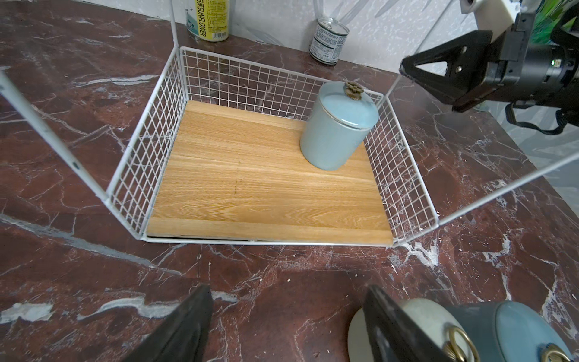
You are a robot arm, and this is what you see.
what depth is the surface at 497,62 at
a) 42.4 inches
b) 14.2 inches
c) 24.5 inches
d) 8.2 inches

d

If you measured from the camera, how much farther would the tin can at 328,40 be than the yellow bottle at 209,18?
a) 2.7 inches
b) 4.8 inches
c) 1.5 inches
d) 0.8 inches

a

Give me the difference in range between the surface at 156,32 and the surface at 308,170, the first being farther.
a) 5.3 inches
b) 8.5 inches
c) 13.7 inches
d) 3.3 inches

d

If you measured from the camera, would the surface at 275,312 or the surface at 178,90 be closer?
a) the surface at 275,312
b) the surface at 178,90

a

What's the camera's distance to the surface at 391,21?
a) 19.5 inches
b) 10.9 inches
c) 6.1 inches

a

